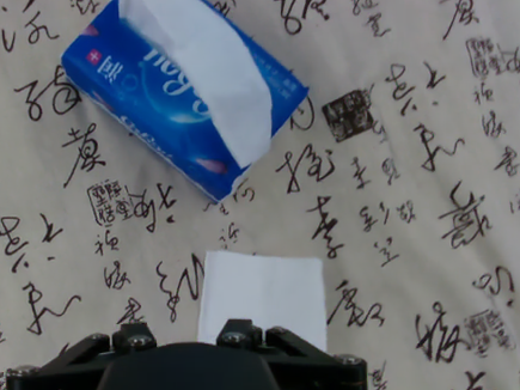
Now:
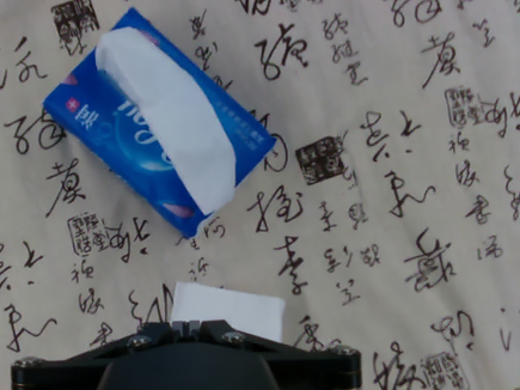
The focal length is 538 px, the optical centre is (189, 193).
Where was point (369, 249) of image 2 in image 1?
[405, 205]
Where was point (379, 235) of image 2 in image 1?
[412, 190]
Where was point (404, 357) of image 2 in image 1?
[447, 317]
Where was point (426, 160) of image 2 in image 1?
[453, 112]
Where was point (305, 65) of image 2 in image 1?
[326, 18]
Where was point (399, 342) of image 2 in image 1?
[441, 302]
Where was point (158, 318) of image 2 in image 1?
[189, 291]
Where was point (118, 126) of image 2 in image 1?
[145, 77]
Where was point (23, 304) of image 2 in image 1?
[43, 282]
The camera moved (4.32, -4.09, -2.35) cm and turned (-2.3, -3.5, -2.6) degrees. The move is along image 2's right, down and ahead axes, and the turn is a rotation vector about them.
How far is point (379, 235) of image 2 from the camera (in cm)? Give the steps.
Match in image 1: (412, 190)
Lens distortion: small
Without the rotation = (412, 190) rotated by (2.3, 3.5, 2.6) degrees = (452, 179)
Disparity in x = 452 - 379 = 73 px
Pixels from centre = 452 - 189 = 263 px
Depth = (focal length * move right - pixels from centre * move ahead) / disparity = (538 * 4.32 - 263 * (-2.35)) / 73 = (2324.16 - (-618.05)) / 73 = 2942.21 / 73 = 40.3 cm
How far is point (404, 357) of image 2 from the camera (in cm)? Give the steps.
Match in image 1: (447, 317)
Lens distortion: small
Without the rotation = (447, 317) rotated by (2.3, 3.5, 2.6) degrees = (480, 311)
Disparity in x = 480 - 404 = 76 px
Pixels from centre = 480 - 189 = 291 px
Depth = (focal length * move right - pixels from centre * move ahead) / disparity = (538 * 4.32 - 291 * (-2.35)) / 76 = (2324.16 - (-683.85)) / 76 = 3008.01 / 76 = 39.6 cm
